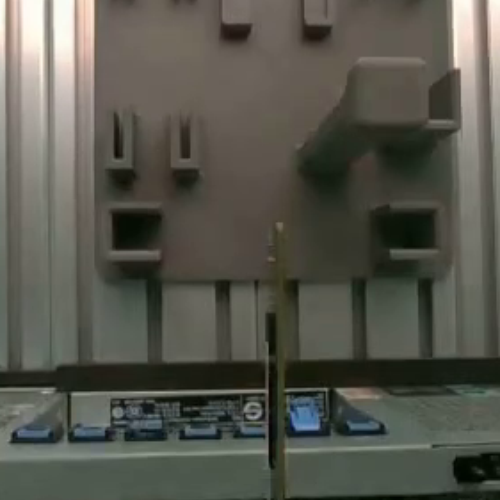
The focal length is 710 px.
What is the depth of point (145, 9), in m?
0.41
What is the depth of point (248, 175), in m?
0.41
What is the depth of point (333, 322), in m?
0.41
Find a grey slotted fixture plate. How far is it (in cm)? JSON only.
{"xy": [239, 16], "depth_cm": 39.8}
